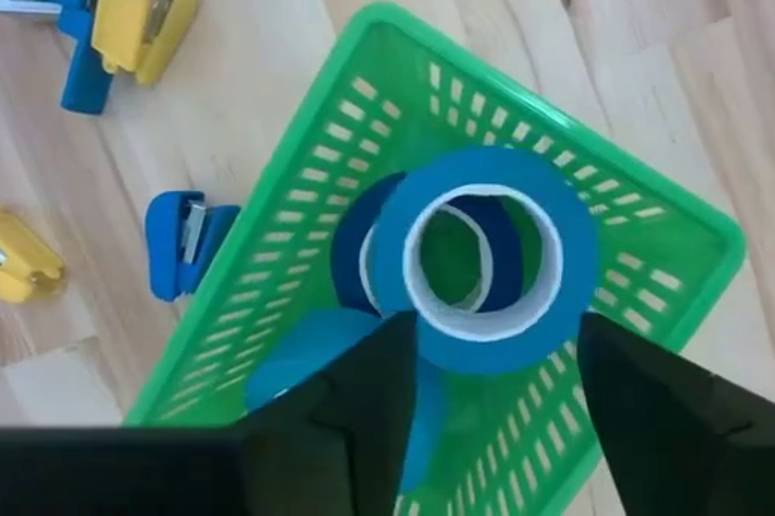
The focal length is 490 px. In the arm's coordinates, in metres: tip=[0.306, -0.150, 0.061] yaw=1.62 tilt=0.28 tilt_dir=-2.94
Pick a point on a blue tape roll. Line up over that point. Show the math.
Blue tape roll: pixel (483, 261)
Spot straight below the gripper: (493, 295)
Gap right in the image ≈ -0.004 m
Gap up in the image ≈ 0.010 m
Image right, in the arm's axes = (cos(yaw), sin(yaw)) = (cos(1.62), sin(1.62)) = (-0.049, 0.999)
Image up, in the arm's axes = (-sin(yaw), cos(yaw)) = (-0.999, -0.049)
Move = gap right · image right + gap up · image up = -0.004 · (-0.049, 0.999) + 0.010 · (-0.999, -0.049) = (-0.010, -0.004) m
Target = tip + move = (0.306, -0.150) + (-0.010, -0.004) = (0.296, -0.154) m
Length of the move = √((-0.010)² + (-0.004)²) = 0.011 m
Lined up before moving (within 0.02 m)? 0.011 < 0.02, so yes
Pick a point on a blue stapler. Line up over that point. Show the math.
Blue stapler: pixel (182, 244)
Spot straight below the gripper: (493, 295)
Gap right in the image ≈ -0.109 m
Gap up in the image ≈ 0.014 m
Image right, in the arm's axes = (cos(yaw), sin(yaw)) = (cos(1.62), sin(1.62)) = (-0.049, 0.999)
Image up, in the arm's axes = (-sin(yaw), cos(yaw)) = (-0.999, -0.049)
Move = gap right · image right + gap up · image up = -0.109 · (-0.049, 0.999) + 0.014 · (-0.999, -0.049) = (-0.009, -0.110) m
Target = tip + move = (0.306, -0.150) + (-0.009, -0.110) = (0.297, -0.260) m
Length of the move = √((-0.009)² + (-0.110)²) = 0.110 m
Lined up before moving (within 0.02 m)? 0.110 ≥ 0.02, so no
